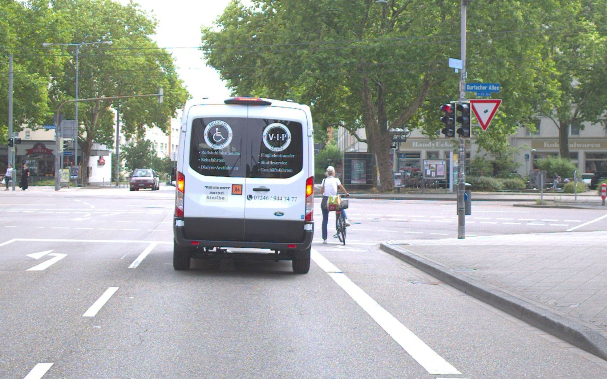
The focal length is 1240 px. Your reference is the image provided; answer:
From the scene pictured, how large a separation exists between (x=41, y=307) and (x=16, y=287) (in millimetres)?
2446

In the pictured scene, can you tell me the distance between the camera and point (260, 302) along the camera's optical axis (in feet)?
46.7

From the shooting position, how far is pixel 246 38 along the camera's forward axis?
7287cm

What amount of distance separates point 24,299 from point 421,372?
6272 mm

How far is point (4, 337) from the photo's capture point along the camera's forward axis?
11.0 m

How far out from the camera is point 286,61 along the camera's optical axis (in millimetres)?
70339

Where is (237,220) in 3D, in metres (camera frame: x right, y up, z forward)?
(-0.92, -0.43, 17.35)

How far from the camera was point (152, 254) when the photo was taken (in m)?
21.6

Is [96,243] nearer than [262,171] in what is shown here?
No

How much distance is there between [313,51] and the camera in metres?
69.7

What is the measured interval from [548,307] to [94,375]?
19.7 feet

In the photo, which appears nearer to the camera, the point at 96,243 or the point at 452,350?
the point at 452,350

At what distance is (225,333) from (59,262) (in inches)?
352

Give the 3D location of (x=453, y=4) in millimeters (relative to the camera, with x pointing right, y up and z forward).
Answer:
(9353, 11431, 77384)

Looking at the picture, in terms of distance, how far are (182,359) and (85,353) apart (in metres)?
0.84

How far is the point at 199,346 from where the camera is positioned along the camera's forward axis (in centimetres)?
1066

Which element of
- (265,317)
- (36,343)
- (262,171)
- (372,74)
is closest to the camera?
(36,343)

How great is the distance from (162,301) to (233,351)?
386 cm

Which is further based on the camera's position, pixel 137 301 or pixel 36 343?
pixel 137 301

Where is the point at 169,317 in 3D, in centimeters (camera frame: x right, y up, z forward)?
(-136, -130, 1264)

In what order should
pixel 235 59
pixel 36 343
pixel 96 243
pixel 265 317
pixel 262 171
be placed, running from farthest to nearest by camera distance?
pixel 235 59
pixel 96 243
pixel 262 171
pixel 265 317
pixel 36 343

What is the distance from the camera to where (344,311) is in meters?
13.8

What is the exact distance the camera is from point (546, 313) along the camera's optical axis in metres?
12.7
